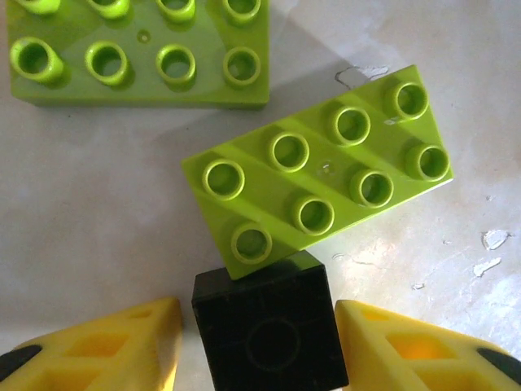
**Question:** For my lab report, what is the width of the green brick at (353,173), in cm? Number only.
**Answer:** 3.0

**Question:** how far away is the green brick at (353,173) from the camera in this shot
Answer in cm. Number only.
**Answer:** 7.7

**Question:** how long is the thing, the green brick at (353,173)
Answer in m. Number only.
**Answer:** 0.061

